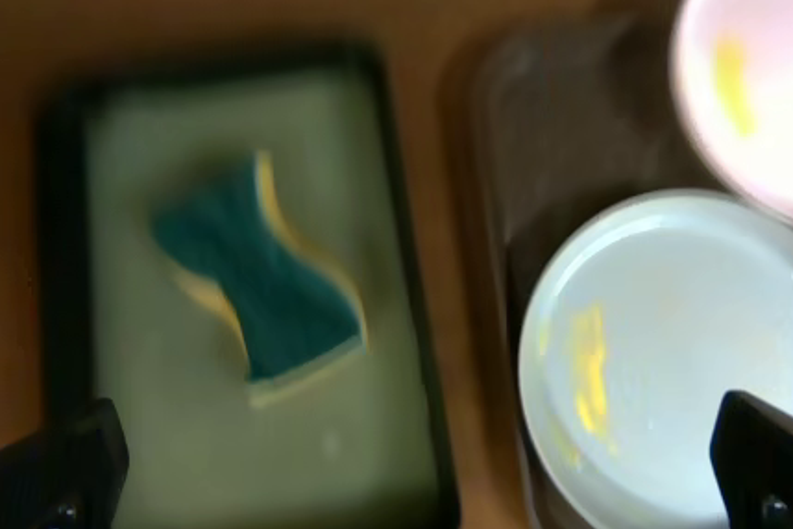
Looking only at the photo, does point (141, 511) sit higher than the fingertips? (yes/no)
No.
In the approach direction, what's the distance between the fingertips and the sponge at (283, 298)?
7.2in.
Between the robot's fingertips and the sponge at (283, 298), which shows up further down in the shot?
The robot's fingertips.
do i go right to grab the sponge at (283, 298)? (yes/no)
No.
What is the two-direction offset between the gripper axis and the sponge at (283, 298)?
2.7in to the left, 3.9in down.
